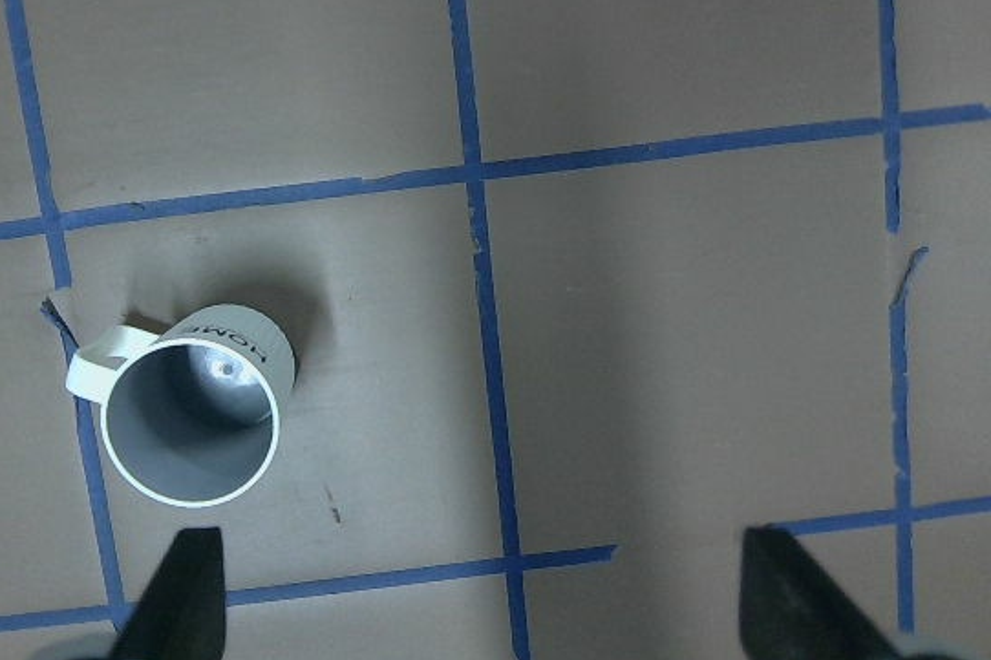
Taken left-right from the claw, the cup @ (189, 397) is located 142 millimeters to the left.
The remaining forward travel before the fingers are even with the cup @ (189, 397) is 329 millimeters.
